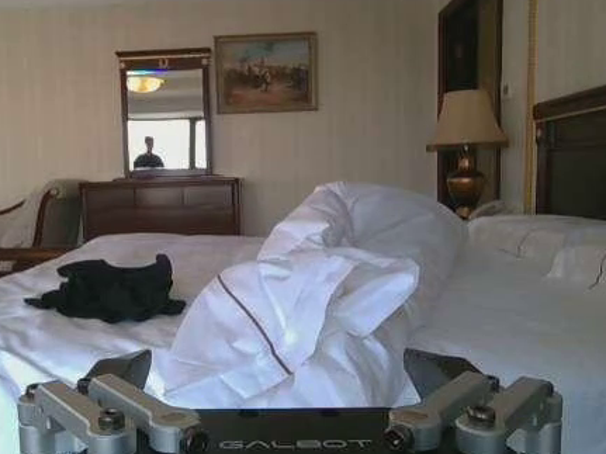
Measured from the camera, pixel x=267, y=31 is 169.7 in away.
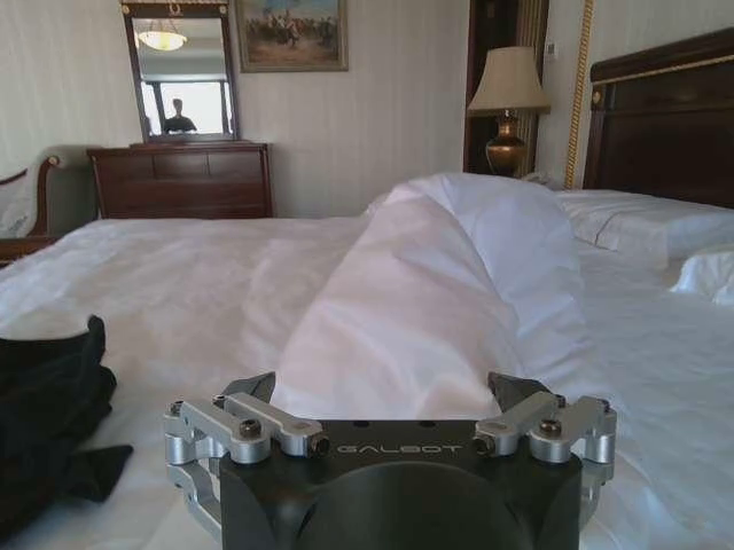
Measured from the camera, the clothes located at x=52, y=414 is 17.1 in away.
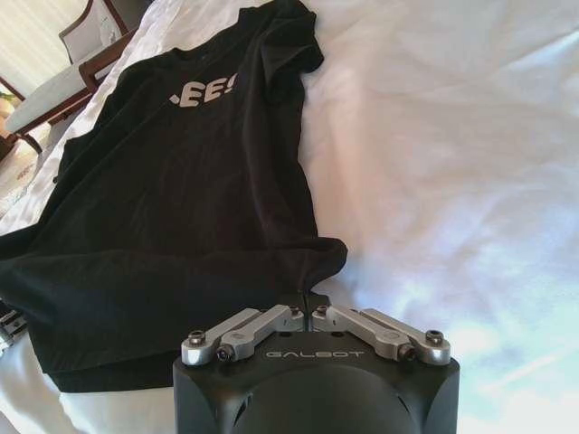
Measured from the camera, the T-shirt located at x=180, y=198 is 15.0 in away.
